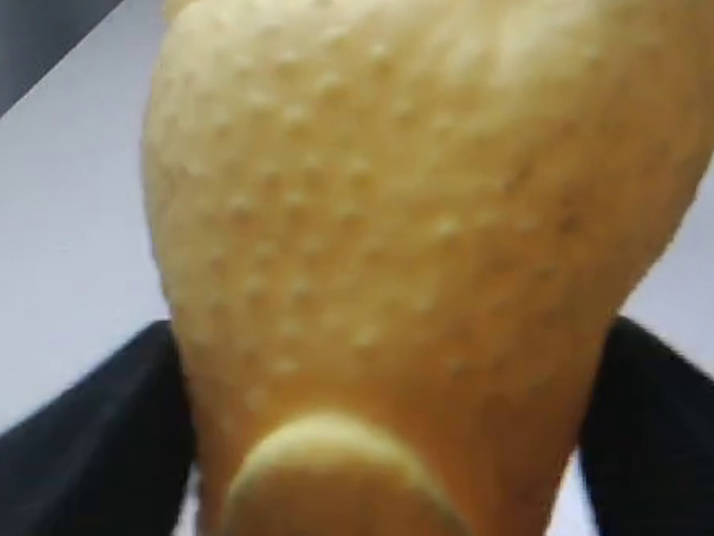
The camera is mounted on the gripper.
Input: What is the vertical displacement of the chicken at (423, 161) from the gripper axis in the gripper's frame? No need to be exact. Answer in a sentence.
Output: For the arm to point straight at the chicken, its up/down shift in the gripper's own frame is 2 in up.
